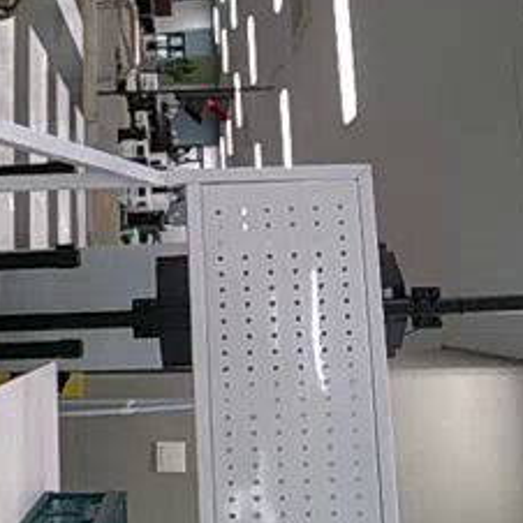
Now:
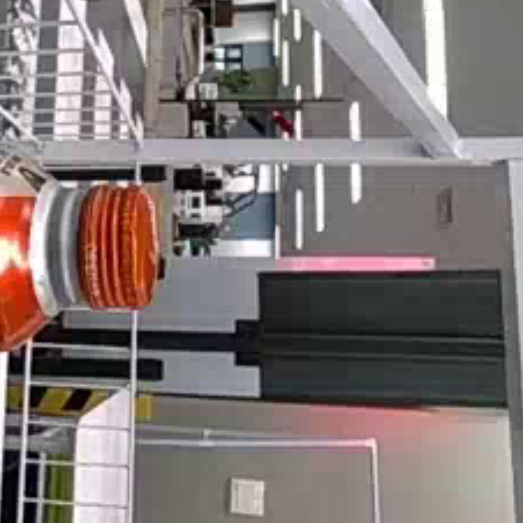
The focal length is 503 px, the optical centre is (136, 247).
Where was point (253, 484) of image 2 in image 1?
[175, 445]
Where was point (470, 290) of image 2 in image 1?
hidden
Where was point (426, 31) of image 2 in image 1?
[337, 28]
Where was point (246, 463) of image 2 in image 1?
[164, 427]
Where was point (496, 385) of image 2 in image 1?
hidden
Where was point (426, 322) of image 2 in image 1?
hidden
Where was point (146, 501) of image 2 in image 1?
[82, 467]
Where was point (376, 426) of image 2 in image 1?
hidden
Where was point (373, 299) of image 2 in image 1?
hidden
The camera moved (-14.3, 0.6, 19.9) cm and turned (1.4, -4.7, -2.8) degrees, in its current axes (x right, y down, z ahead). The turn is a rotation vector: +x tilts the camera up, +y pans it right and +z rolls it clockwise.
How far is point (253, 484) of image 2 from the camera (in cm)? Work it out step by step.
Same point in image 1: (175, 445)
Lens distortion: small
Corrected for the turn = (175, 445) rotated by (-1.4, 4.7, 2.8) degrees = (207, 464)
Parallax in x = 207 - 253 = -46 px
Pixels from centre = 207 - 136 = 71 px
Depth = (focal length * move right - pixels from centre * move ahead) / parallax = (503 * (-14.3) - 71 * 19.9) / (-46) = (-7192.9 - 1412.9) / (-46) = -8605.8 / (-46) = 187.1 cm
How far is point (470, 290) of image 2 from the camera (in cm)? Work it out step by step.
Same point in image 1: hidden, so can't triangulate
Depth: about 118.5 cm
